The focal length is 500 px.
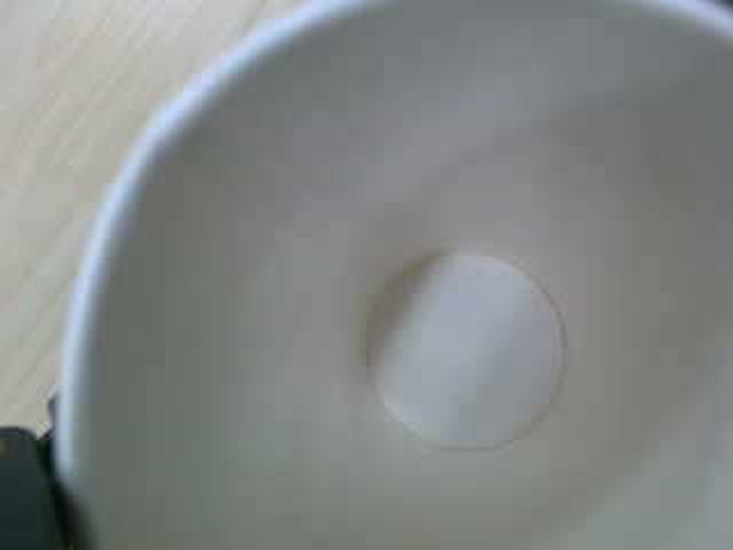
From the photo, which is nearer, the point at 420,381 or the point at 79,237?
the point at 420,381

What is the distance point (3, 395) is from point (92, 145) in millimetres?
88

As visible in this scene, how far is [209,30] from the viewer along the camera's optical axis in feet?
0.573

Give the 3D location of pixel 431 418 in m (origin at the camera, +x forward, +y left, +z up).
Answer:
(0.133, -0.018, -0.039)

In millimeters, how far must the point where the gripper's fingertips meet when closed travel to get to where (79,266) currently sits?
132

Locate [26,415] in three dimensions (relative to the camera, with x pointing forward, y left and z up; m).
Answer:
(0.173, 0.111, -0.046)

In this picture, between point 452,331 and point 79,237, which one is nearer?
point 452,331

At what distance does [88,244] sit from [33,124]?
4.7 cm

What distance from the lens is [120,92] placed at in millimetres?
177

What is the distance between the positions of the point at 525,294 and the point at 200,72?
0.131m

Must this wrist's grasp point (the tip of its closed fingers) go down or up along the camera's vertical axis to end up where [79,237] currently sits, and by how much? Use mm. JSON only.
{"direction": "up", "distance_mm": 20}

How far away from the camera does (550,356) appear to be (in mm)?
129

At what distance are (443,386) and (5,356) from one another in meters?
0.146

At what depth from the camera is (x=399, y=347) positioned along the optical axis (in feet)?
0.447

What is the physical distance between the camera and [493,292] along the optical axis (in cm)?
13.2

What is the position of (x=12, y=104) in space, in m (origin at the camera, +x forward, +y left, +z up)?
(0.183, 0.122, 0.059)

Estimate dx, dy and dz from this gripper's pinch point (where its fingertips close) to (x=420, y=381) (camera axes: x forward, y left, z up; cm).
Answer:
(2.3, 0.5, -2.1)

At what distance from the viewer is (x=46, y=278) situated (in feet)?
0.577

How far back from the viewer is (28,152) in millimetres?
181

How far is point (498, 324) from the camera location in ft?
0.433

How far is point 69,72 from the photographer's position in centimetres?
18.1

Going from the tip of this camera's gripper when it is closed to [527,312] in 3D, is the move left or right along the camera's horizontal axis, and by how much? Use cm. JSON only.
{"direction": "right", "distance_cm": 2.3}

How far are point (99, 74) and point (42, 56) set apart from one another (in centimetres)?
2.2
